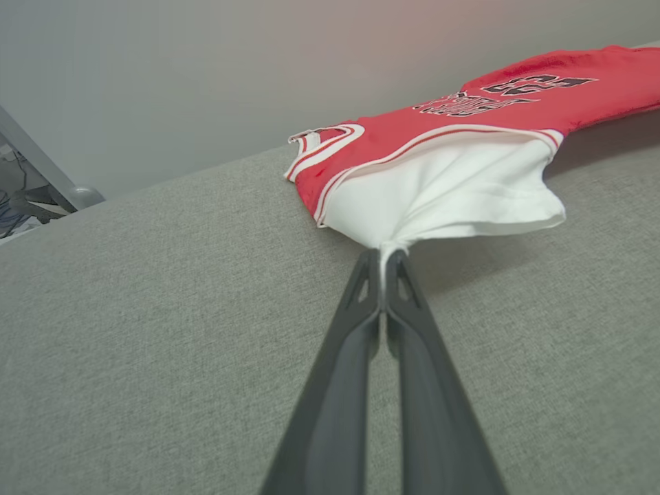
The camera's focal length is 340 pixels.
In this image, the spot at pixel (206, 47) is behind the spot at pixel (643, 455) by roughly 33.8 cm.
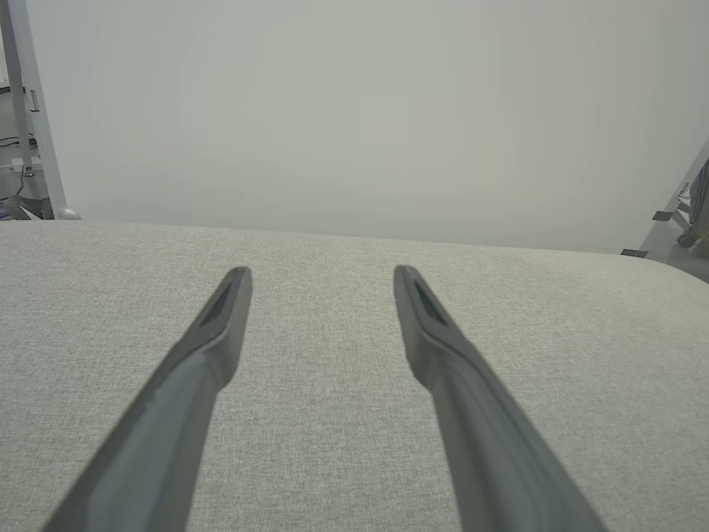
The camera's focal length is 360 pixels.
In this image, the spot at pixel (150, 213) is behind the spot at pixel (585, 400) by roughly 36.0 cm.
